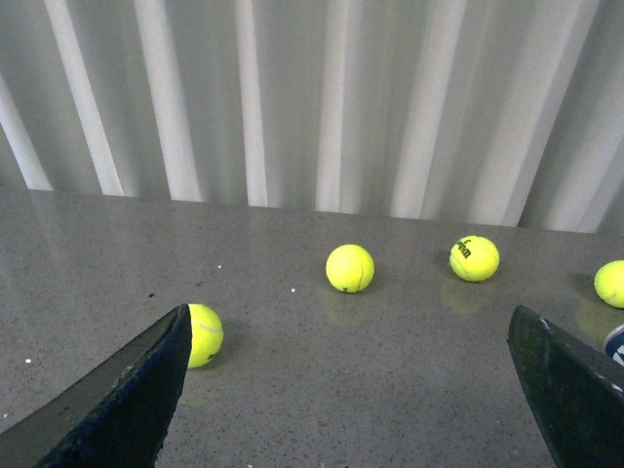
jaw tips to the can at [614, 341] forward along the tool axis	18.4 centimetres.
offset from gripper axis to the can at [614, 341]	Right 27.2 centimetres, then down 19.1 centimetres.
